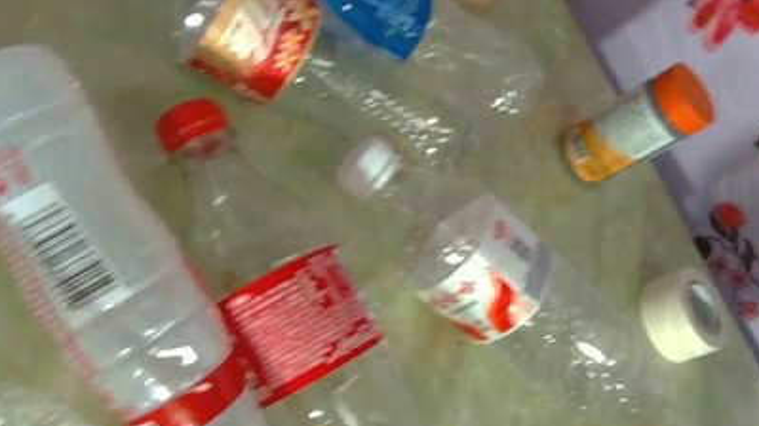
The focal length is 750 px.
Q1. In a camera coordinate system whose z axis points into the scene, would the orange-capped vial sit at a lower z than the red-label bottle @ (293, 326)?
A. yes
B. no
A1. B

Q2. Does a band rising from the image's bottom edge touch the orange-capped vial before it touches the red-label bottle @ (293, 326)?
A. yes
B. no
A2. B

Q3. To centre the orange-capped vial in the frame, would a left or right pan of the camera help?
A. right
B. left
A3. A

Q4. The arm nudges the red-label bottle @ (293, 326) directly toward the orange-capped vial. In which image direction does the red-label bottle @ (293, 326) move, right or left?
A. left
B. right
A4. B

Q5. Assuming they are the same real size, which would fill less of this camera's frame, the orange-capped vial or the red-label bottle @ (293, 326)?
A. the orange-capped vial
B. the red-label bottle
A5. A

